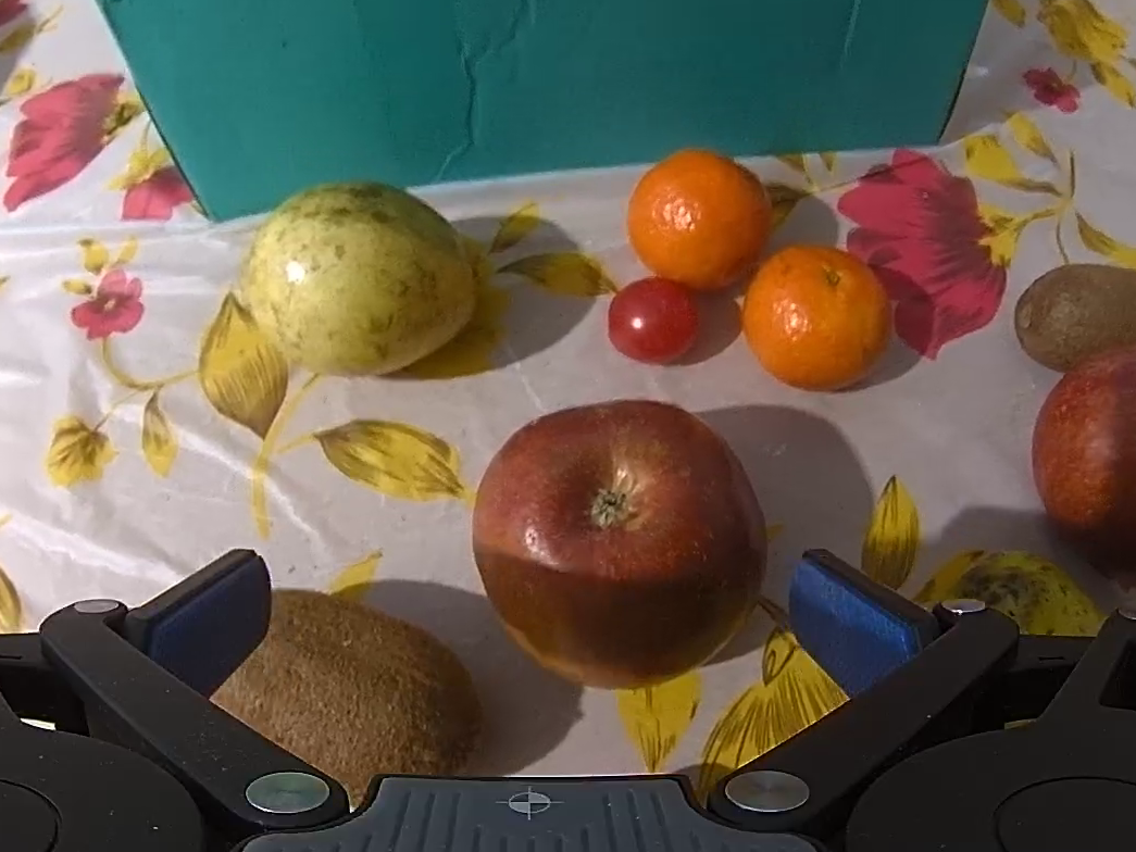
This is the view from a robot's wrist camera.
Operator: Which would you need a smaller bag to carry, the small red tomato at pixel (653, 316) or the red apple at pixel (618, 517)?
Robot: the small red tomato
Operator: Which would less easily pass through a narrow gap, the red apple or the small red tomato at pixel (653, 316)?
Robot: the red apple
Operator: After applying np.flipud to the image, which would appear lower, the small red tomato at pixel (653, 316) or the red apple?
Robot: the small red tomato
